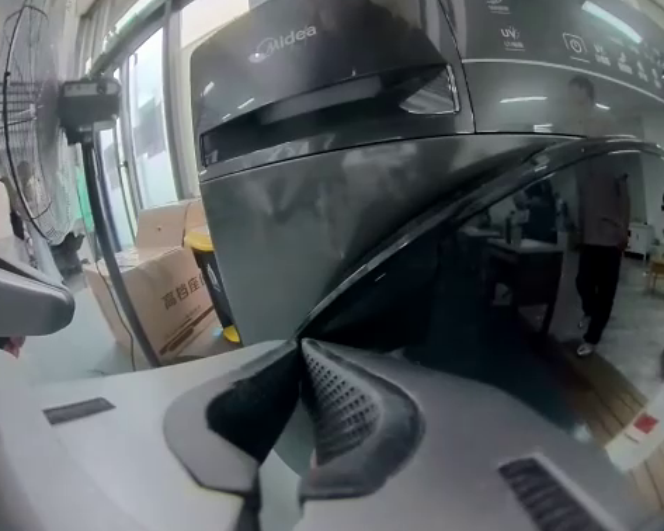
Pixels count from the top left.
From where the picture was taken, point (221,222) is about 16.4cm away.
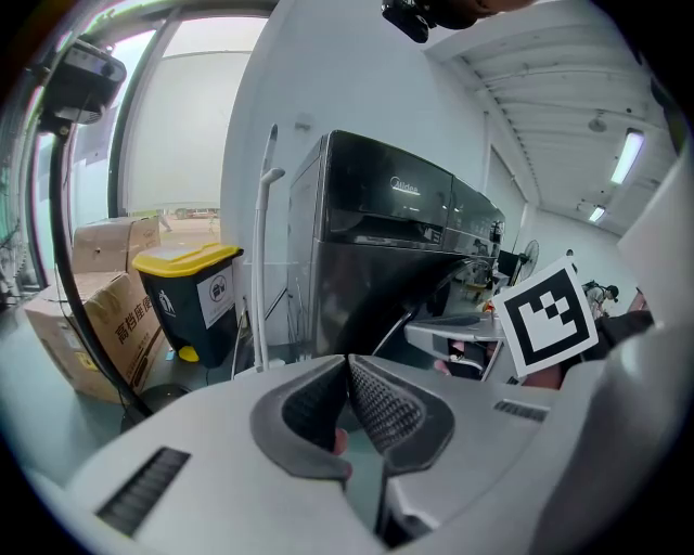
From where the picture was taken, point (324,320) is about 23.9cm away.
